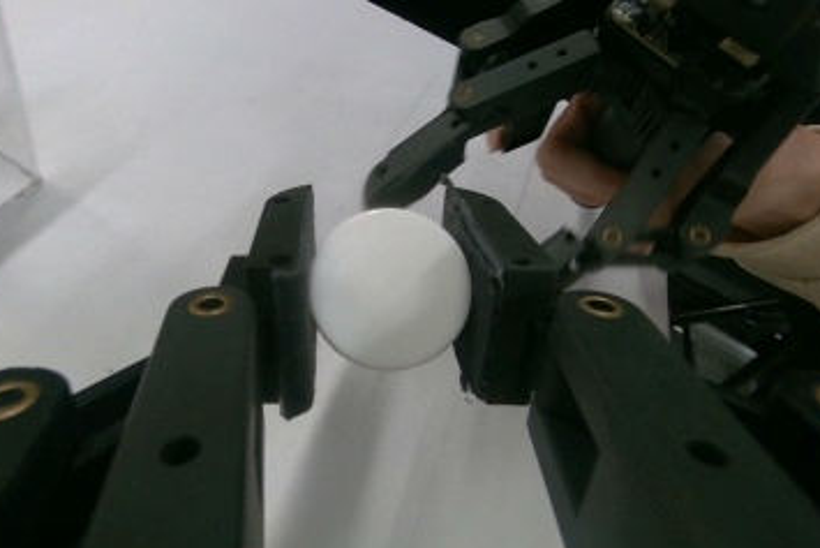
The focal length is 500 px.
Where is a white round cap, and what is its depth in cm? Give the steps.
Location: (389, 276)
Endpoints: (390, 209), (390, 368)
Apparent span = 368 − 209 = 159 px
Physical span ≈ 3.1 cm
Depth = focal length × physical span / apparent span = 500 × 3.1 / 159 = 9.7 cm
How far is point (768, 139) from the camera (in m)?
0.143
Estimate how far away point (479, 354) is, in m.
0.092
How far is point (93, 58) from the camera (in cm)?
29.0
